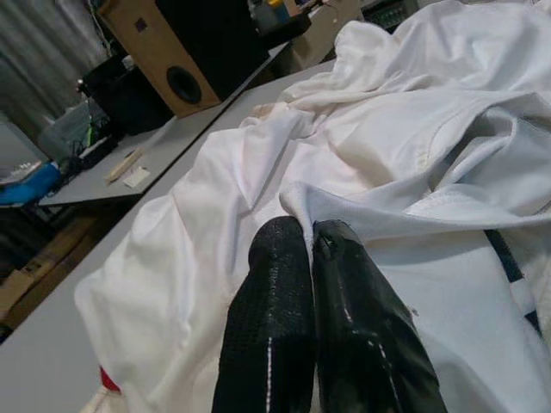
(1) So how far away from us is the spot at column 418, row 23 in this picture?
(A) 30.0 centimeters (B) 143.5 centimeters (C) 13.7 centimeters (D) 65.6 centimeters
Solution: (A) 30.0 centimeters
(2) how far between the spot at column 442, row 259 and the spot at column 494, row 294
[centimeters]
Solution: 1.9 centimeters
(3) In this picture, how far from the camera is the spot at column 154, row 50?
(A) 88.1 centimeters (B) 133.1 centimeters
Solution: (A) 88.1 centimeters
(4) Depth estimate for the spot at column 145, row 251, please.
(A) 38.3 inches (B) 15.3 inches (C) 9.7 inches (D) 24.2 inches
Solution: (C) 9.7 inches
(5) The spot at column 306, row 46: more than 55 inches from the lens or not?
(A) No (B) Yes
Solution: (A) No
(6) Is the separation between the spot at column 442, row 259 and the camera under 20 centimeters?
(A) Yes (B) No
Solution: (A) Yes
